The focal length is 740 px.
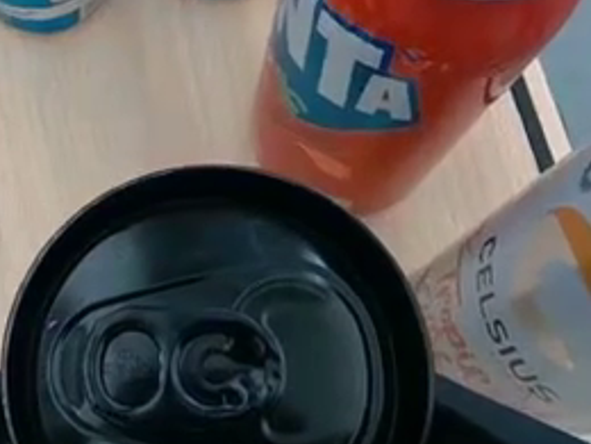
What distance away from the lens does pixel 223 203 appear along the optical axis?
10.5cm

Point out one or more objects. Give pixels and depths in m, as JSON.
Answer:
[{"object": "black-topped can", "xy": [214, 379], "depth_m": 0.096}]

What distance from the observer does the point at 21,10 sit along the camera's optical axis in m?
0.26

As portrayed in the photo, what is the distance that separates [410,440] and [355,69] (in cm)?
10.6

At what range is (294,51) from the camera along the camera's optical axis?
0.647ft

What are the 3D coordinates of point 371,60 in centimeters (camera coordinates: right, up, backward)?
(1.6, 3.6, -17.7)

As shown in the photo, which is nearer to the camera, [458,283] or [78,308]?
[78,308]

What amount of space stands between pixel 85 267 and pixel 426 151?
0.457ft

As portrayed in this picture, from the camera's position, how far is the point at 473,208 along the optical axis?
28.4 cm

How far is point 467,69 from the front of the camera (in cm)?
17.7

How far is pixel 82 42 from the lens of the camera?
278 mm

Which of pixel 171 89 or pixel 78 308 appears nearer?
pixel 78 308

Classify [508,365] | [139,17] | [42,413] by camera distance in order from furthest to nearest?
[139,17] → [508,365] → [42,413]

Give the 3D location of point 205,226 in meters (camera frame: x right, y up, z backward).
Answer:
(-0.013, -0.001, -0.103)

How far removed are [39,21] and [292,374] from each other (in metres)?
0.21

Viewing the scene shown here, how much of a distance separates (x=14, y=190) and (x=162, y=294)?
0.18 metres

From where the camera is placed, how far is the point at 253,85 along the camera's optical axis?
28.4 cm

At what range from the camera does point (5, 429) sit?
87 mm
